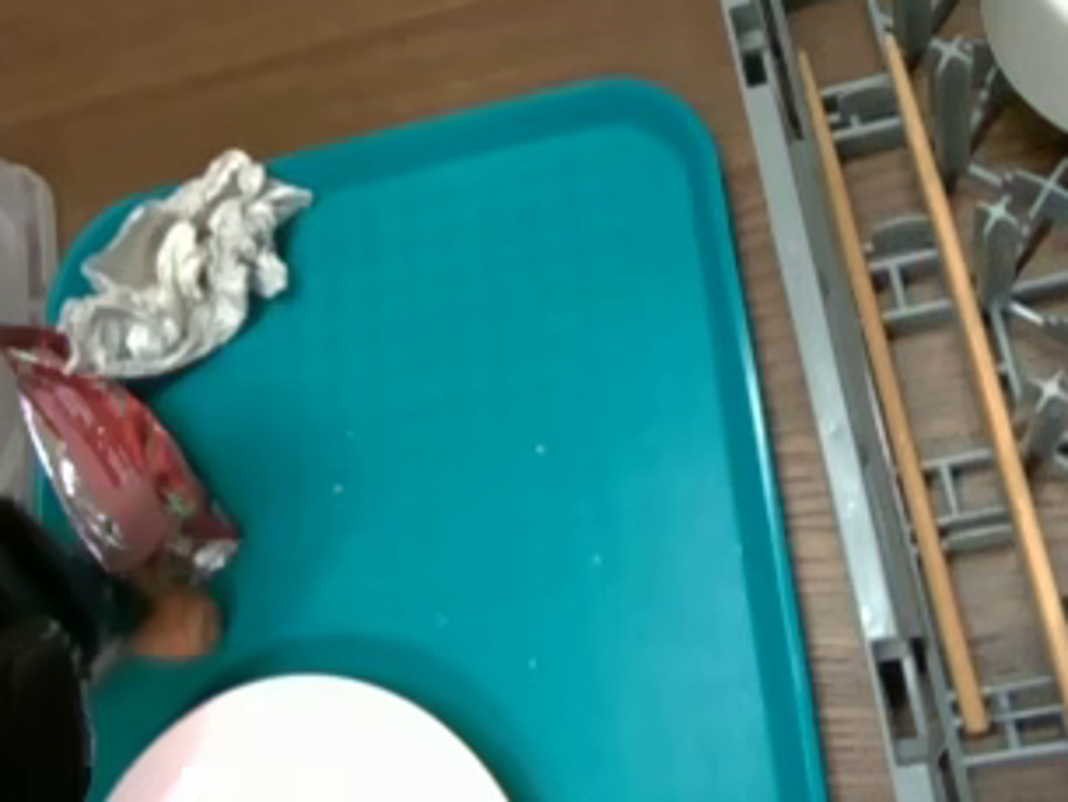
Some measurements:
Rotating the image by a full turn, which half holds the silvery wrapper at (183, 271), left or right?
Left.
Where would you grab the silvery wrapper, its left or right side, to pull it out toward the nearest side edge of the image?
Left.
